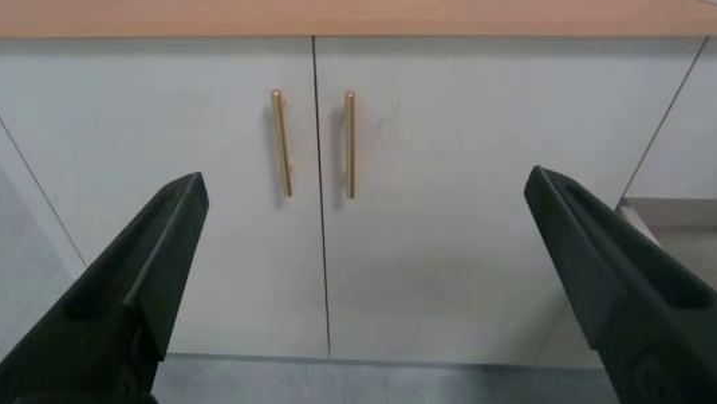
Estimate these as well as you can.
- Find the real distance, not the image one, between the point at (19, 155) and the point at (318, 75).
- roughly 37.5 cm
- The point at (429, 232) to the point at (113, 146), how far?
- Close to 41.9 cm.
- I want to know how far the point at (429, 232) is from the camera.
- I'd say 62.1 cm.
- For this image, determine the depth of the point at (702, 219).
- Roughly 77.2 cm.
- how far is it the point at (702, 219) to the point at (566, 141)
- Roughly 43.3 cm in a straight line.
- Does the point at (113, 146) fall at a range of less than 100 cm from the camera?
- yep
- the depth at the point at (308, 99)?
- Roughly 47.1 cm.
